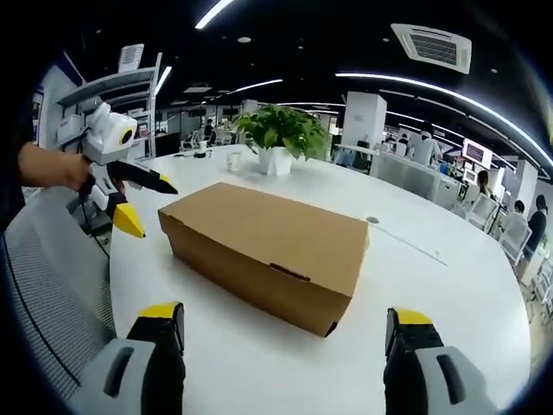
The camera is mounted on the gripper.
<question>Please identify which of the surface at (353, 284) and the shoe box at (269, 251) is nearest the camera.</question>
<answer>surface at (353, 284)</answer>
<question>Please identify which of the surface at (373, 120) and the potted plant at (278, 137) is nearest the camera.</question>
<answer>potted plant at (278, 137)</answer>
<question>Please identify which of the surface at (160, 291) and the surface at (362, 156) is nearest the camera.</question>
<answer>surface at (160, 291)</answer>
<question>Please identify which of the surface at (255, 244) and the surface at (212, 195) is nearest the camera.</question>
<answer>surface at (255, 244)</answer>
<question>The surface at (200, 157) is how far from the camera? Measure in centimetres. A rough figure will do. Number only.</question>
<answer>107</answer>
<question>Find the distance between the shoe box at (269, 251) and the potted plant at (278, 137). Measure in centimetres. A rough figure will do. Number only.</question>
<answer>57</answer>
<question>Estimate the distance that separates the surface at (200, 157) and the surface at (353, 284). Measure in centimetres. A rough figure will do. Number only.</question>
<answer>122</answer>
